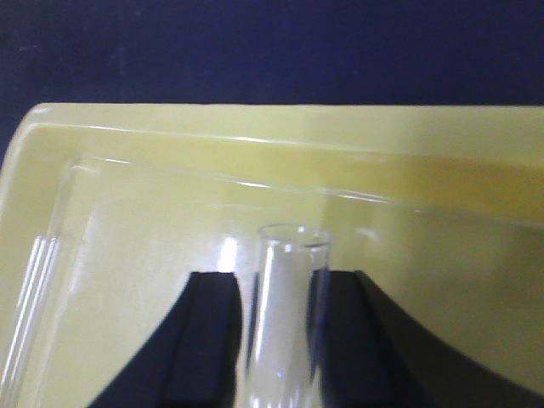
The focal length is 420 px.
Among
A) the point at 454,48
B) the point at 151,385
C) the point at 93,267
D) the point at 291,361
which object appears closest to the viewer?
the point at 151,385

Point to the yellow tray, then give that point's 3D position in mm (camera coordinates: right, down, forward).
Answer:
(256, 144), at (-5, -16, 140)

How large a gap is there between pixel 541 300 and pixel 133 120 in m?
0.162

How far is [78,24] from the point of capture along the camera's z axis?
317 millimetres

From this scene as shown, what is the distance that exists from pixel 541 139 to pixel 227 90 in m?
0.140

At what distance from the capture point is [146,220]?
0.219 metres

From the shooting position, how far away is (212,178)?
7.51 inches

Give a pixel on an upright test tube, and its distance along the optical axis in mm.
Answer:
(285, 323), 112 mm

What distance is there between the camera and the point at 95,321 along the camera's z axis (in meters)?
0.234

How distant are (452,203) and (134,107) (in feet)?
0.447

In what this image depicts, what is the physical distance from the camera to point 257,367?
0.415 ft

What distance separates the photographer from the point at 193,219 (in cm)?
19.6

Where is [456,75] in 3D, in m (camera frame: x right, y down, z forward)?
(0.058, -0.037, 0.134)

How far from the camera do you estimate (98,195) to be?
25.4 centimetres

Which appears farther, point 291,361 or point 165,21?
point 165,21

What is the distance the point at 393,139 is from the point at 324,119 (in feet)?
0.075

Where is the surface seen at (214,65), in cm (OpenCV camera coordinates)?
(-2.8, -6.3, 21.0)

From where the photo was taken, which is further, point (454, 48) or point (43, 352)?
point (43, 352)

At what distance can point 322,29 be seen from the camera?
0.565ft
